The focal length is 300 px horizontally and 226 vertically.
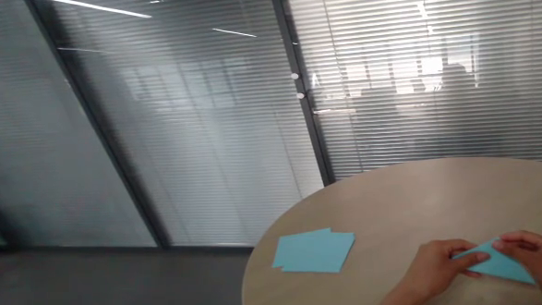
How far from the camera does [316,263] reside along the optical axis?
1.787 feet

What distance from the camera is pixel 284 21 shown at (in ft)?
3.932

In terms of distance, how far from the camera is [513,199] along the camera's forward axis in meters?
0.528

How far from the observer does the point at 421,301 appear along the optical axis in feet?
1.017

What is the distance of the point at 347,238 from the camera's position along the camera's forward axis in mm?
588

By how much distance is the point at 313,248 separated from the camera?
0.592 meters

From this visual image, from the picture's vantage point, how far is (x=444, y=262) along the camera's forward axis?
0.332 m
